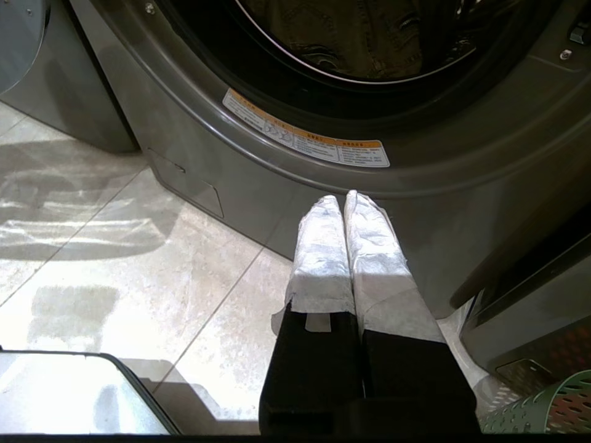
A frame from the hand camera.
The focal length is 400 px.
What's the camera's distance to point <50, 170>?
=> 90.2 centimetres
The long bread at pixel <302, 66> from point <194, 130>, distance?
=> no long bread in this image
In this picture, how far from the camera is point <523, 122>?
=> 34.4 centimetres
